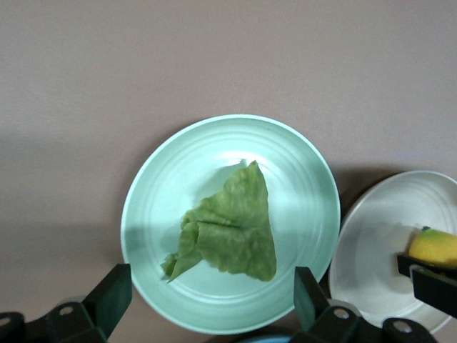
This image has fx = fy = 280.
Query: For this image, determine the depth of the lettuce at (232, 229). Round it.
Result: 25 cm.
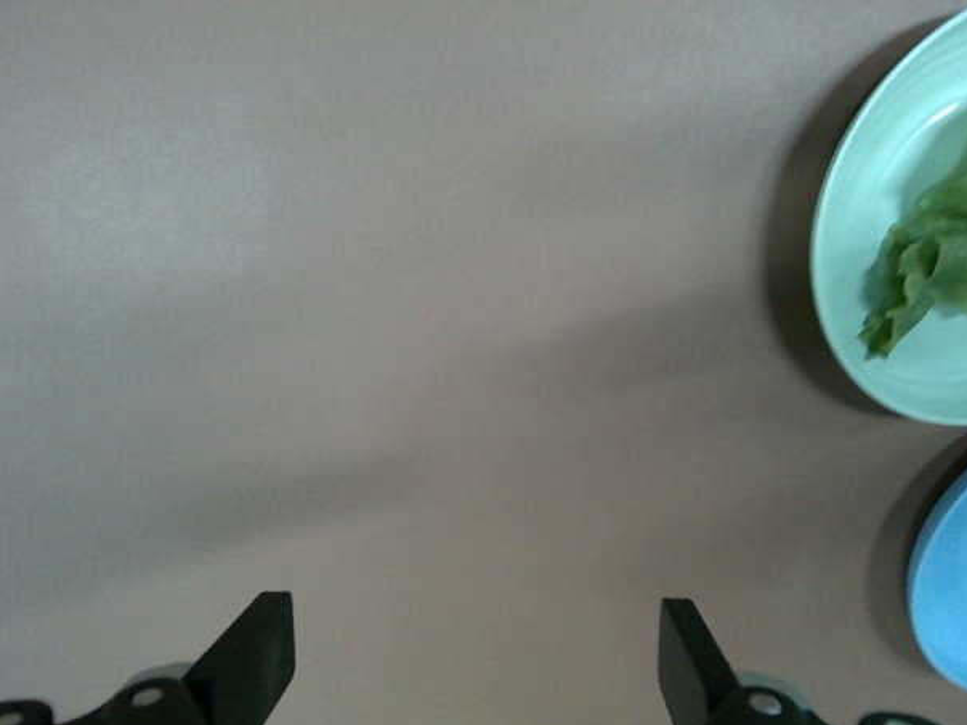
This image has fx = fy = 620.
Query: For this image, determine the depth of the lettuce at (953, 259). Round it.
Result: 29 cm.
